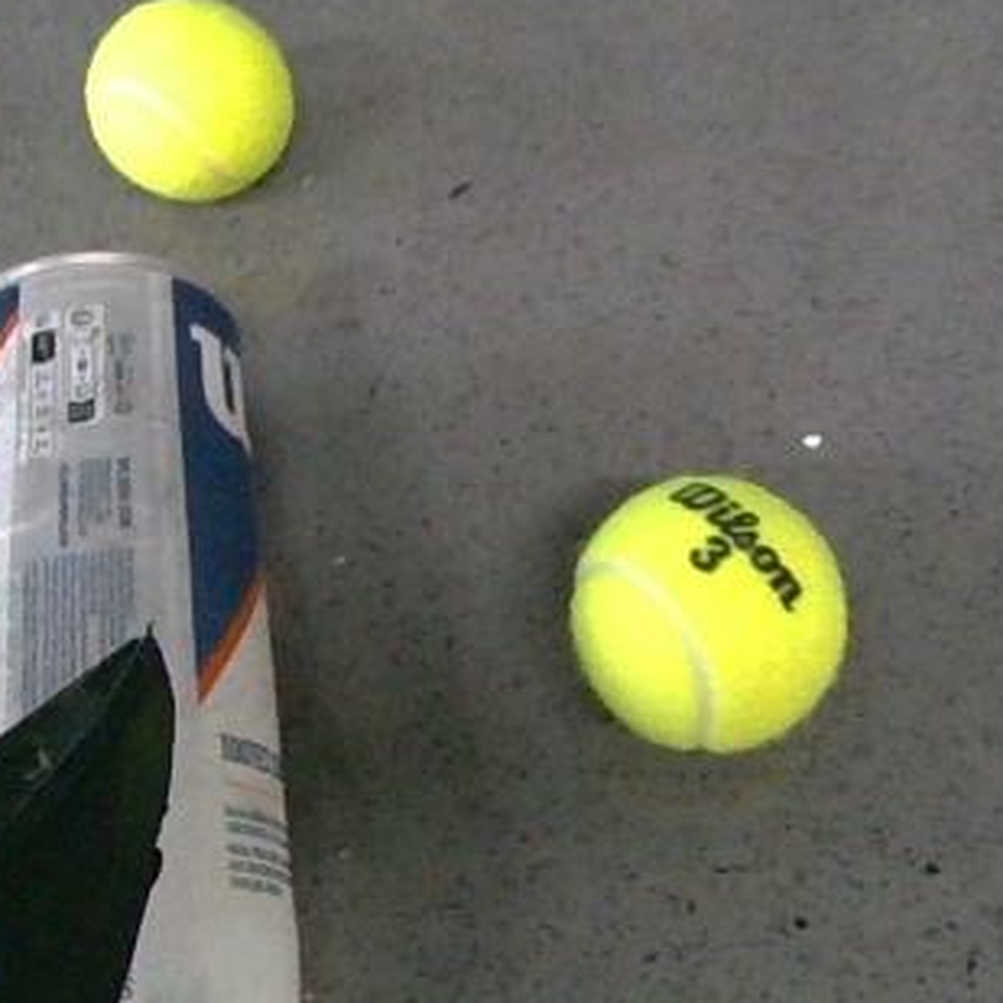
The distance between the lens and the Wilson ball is 29.5 cm.
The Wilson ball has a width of 6.8 cm.
